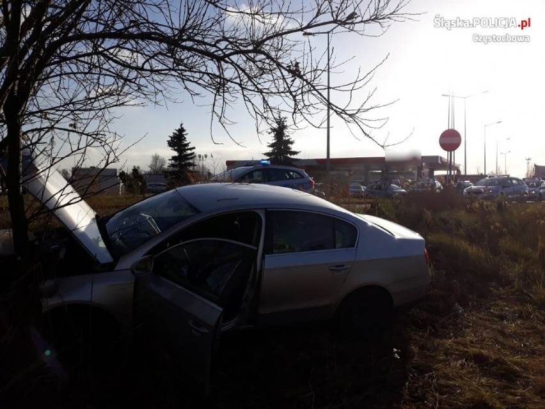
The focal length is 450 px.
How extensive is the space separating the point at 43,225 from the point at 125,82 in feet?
5.05

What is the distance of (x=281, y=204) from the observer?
4059 mm

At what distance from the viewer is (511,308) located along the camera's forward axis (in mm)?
5355

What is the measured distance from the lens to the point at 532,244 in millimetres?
8148

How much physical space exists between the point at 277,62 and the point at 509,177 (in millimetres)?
25344

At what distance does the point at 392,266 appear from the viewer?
4.31 m

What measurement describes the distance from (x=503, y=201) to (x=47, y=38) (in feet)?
38.0

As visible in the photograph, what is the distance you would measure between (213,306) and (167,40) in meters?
2.63

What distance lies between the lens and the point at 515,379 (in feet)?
12.1

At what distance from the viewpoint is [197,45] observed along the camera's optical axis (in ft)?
14.4

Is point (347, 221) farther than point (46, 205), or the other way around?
point (347, 221)

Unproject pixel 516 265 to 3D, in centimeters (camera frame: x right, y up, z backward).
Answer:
(363, -91, -672)

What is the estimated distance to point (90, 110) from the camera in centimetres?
387

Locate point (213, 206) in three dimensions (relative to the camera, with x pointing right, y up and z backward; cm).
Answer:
(-51, -2, -389)

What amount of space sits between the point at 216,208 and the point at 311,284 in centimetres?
106

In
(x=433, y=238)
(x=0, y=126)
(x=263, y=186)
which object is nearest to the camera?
(x=0, y=126)

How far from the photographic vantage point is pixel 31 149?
332cm

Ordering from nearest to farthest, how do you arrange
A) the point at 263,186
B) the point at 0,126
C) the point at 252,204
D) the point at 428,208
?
the point at 0,126 → the point at 252,204 → the point at 263,186 → the point at 428,208

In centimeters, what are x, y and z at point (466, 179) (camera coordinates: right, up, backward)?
(2355, 307, -5478)

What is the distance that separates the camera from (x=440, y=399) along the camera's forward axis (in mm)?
3383

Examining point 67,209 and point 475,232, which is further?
point 475,232

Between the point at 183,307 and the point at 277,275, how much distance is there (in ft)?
3.58

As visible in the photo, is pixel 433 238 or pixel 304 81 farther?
pixel 433 238
